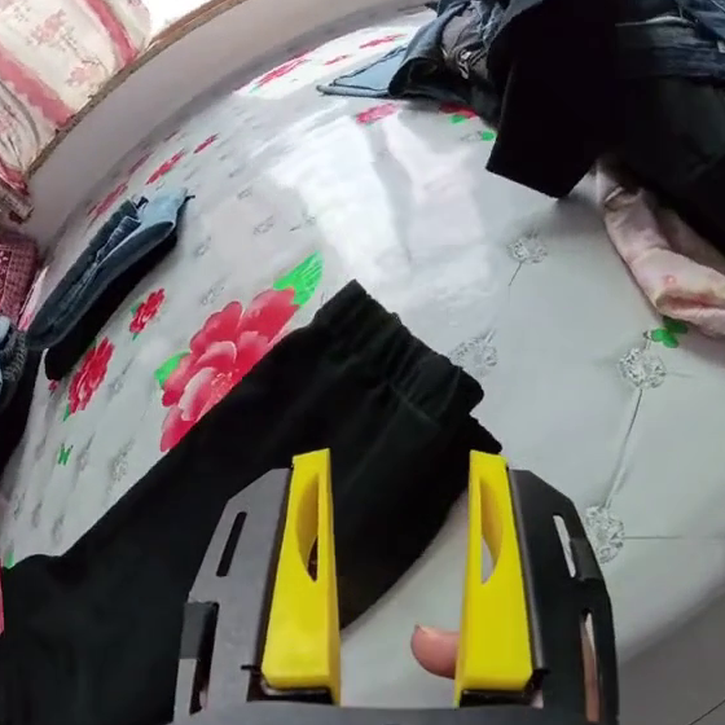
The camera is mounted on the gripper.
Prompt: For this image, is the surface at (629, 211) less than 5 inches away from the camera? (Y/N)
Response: N.

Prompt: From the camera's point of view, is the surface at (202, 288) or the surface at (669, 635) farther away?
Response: The surface at (202, 288) lies farther out.

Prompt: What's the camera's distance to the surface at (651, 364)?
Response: About 8.1 inches.

